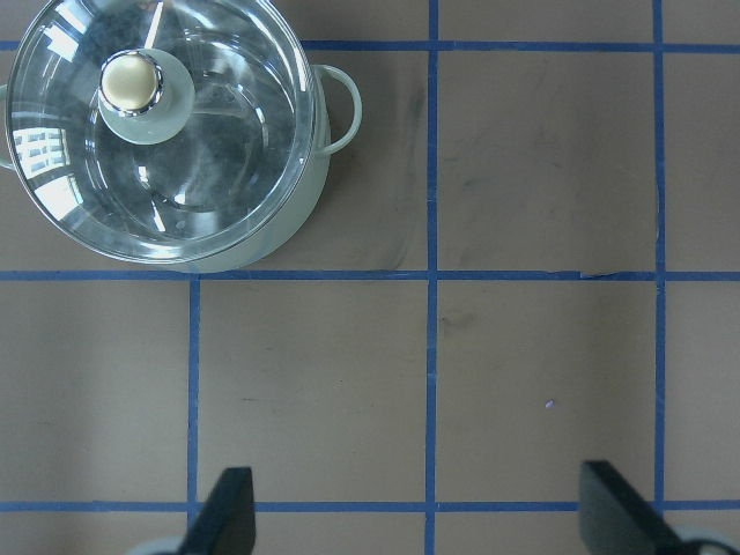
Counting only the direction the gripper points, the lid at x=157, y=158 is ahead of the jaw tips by 13.4in.
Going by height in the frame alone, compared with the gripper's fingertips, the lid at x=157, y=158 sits higher.
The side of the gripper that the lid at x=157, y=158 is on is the left.
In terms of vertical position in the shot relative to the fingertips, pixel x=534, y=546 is further down.
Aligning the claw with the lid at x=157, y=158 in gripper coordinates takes 8.2in left and 5.3in up.
